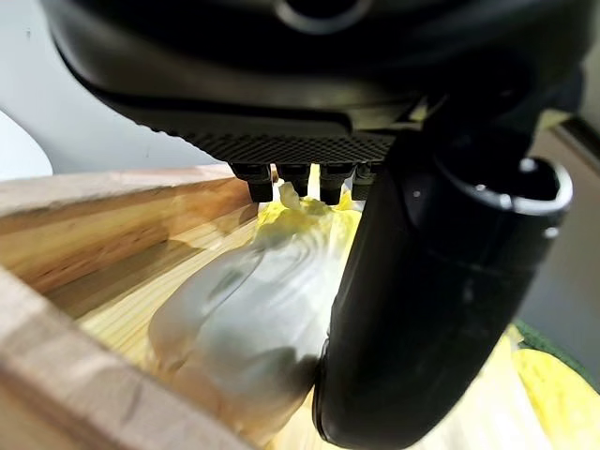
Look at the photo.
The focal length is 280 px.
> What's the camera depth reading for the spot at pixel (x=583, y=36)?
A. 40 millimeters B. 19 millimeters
A.
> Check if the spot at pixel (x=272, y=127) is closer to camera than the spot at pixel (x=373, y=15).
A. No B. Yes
A.
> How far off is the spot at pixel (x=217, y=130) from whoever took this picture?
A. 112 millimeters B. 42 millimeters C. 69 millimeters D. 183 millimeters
C.
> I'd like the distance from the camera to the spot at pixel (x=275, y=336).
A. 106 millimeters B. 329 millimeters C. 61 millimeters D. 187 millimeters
A.
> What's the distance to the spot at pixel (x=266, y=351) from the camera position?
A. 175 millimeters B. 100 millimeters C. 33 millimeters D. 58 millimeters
B.
